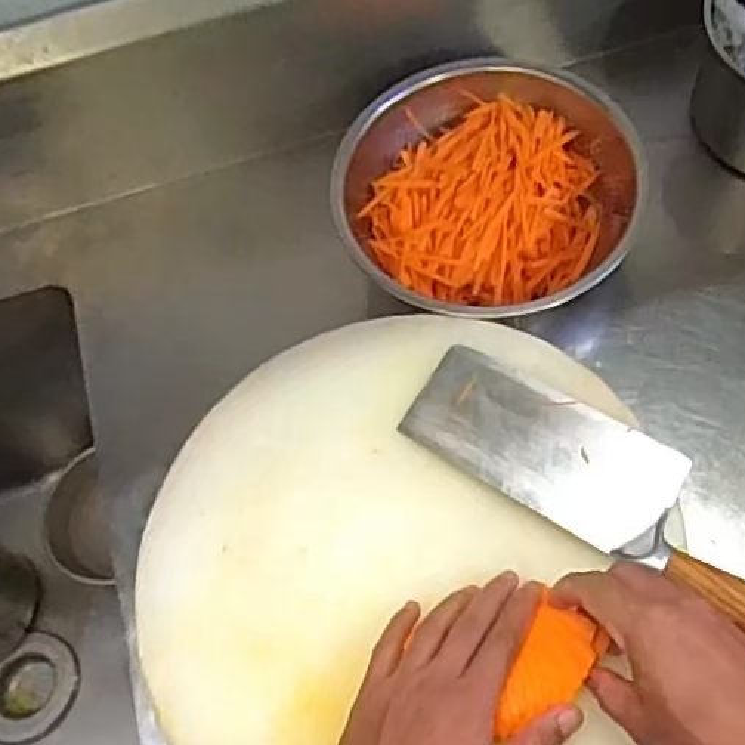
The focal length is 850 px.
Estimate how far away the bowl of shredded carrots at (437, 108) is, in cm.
71.0
